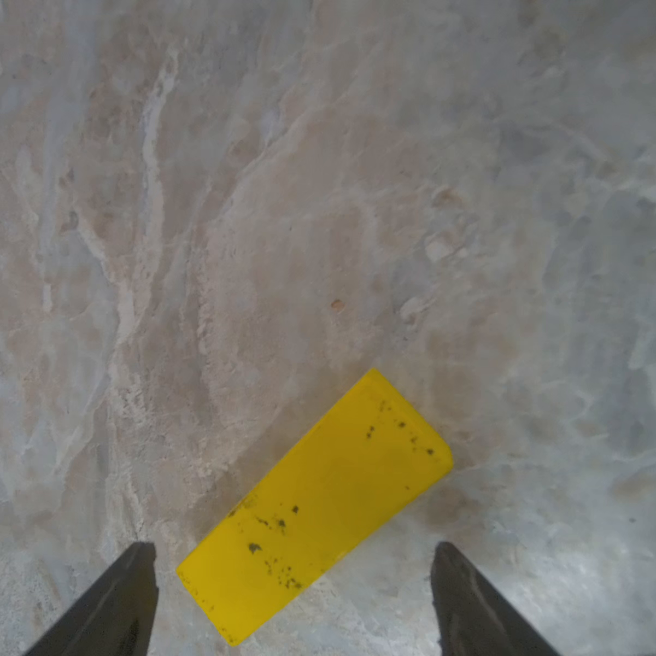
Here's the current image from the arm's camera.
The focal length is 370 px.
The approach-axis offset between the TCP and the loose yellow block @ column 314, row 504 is 0.5 inches.
